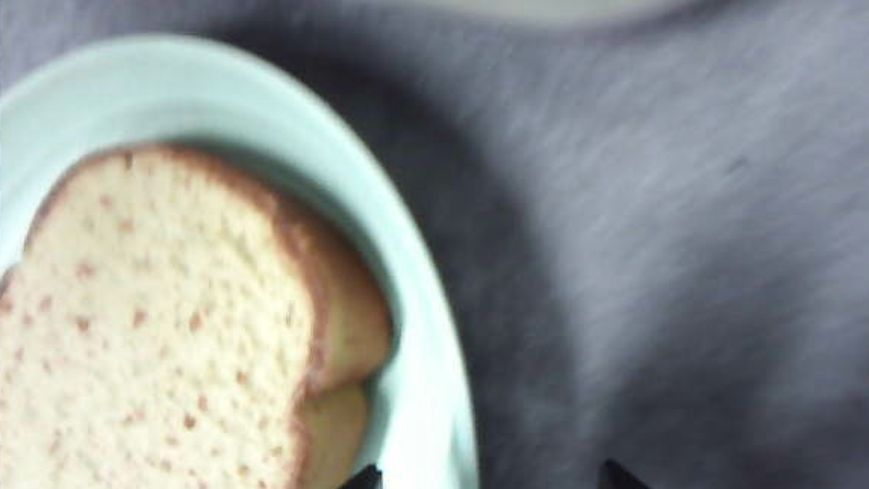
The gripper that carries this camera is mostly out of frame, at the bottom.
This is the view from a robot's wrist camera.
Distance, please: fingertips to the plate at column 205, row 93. 112 millimeters
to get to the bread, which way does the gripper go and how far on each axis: left by 66 millimeters, up by 15 millimeters, forward by 37 millimeters
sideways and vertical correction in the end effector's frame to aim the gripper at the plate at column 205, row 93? left by 66 millimeters, up by 64 millimeters
